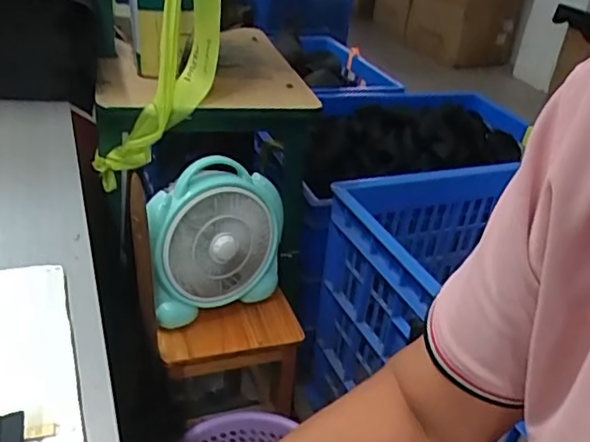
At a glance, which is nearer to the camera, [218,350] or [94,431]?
[94,431]

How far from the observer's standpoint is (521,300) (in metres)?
0.291

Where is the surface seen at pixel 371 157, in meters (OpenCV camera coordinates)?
(0.202, -0.170, 1.567)

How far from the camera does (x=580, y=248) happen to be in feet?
0.835

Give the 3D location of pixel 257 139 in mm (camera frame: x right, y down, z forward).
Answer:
(-89, -194, 1409)

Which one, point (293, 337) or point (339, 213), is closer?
point (293, 337)

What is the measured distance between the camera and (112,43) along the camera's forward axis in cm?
100.3

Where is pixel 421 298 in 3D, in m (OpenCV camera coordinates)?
(0.178, 0.108, 0.831)

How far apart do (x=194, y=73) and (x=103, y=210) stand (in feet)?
1.073

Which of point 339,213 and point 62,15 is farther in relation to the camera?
point 339,213

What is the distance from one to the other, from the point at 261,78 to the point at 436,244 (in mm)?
472

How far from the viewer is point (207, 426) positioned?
94.2 centimetres

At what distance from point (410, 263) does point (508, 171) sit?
36.4 centimetres

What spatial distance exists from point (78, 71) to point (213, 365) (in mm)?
469

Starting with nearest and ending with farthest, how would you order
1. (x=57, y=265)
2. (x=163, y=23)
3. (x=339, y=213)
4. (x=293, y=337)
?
(x=57, y=265) < (x=163, y=23) < (x=293, y=337) < (x=339, y=213)

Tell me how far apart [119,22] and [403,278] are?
723 mm

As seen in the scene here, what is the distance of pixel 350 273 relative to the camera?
1022 mm

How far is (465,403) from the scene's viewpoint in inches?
14.62

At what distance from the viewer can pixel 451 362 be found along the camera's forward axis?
351 mm

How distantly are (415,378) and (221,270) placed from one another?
0.551 metres

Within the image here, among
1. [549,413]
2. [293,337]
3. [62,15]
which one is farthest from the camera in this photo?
[293,337]

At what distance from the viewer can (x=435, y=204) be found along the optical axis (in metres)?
1.123

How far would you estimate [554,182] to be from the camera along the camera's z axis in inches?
10.12
